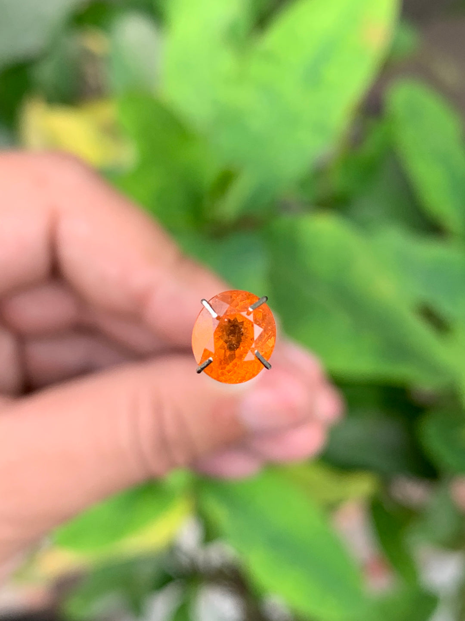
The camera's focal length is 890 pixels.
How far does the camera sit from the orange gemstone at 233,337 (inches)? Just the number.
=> 3.7
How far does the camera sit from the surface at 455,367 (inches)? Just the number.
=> 5.4
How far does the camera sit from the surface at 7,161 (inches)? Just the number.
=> 5.4
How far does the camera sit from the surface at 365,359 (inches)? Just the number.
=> 5.5
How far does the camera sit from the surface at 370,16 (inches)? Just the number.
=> 5.4
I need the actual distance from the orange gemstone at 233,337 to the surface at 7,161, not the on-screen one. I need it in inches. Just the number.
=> 2.4
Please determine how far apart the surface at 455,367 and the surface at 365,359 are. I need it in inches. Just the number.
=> 0.5
